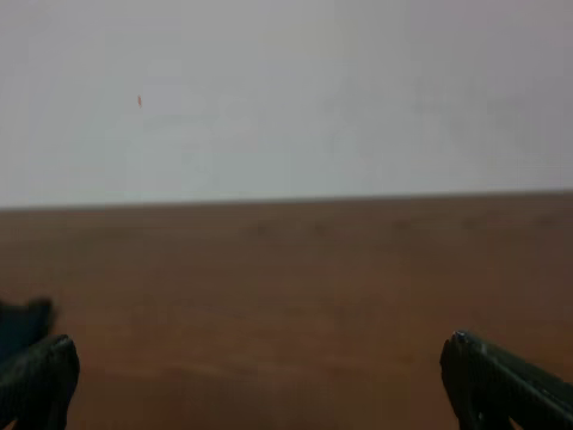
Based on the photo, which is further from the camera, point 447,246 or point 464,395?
point 447,246

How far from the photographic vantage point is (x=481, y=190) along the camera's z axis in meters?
0.65

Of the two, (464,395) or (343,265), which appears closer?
(464,395)

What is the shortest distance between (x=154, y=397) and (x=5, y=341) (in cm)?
14.3

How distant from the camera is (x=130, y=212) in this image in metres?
0.61

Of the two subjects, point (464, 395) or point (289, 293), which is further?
point (289, 293)

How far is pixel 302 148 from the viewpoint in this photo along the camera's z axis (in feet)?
2.00

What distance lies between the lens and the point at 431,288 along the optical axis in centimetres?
42.7

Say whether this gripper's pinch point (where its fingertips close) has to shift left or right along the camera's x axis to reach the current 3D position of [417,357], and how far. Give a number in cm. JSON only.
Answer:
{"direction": "right", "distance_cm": 11.9}

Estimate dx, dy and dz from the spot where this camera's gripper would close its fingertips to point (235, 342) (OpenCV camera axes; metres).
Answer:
(-0.040, 0.084, 0.261)

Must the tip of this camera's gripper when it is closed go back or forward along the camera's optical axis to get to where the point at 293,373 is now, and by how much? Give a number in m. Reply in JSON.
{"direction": "forward", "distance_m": 0.230}

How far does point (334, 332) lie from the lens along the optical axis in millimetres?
367

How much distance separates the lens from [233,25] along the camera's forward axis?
1.745 ft

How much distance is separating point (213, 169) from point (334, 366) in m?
0.39

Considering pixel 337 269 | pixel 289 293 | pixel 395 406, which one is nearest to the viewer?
pixel 395 406

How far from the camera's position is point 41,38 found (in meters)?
0.53

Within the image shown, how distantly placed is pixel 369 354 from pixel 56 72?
0.57m

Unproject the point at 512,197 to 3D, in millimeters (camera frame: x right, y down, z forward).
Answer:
(358, -27, 636)

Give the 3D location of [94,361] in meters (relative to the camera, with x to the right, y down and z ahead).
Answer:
(-0.172, 0.131, 0.335)

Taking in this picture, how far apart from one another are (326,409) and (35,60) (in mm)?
598

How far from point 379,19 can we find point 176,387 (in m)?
0.51

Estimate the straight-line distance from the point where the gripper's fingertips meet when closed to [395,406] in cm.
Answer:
24.7

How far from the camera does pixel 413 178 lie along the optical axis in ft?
2.08

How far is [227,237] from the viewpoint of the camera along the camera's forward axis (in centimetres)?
53.4

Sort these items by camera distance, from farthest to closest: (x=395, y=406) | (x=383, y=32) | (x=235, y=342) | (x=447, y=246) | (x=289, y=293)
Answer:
(x=383, y=32)
(x=447, y=246)
(x=289, y=293)
(x=235, y=342)
(x=395, y=406)

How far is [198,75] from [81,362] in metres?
0.41

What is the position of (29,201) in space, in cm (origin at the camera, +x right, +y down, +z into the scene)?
(-44.2, -2.4, 63.4)
